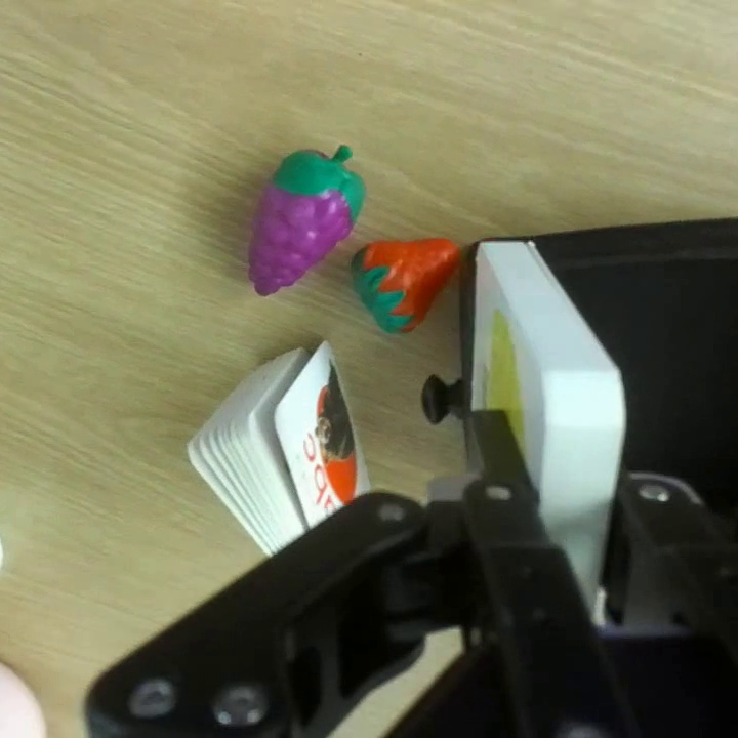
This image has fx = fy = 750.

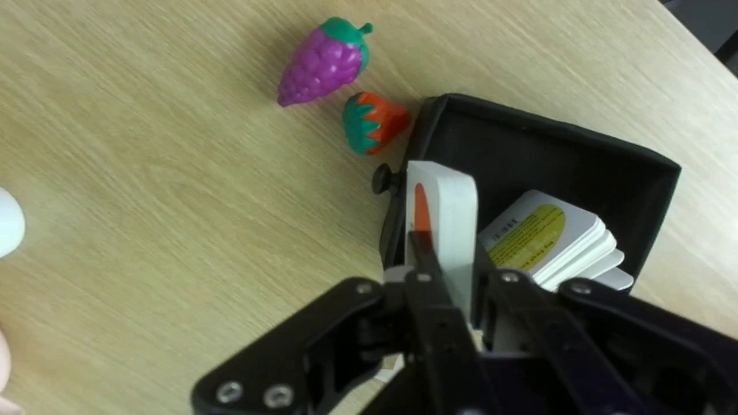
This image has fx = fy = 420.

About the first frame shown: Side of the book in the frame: right.
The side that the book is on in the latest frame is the right.
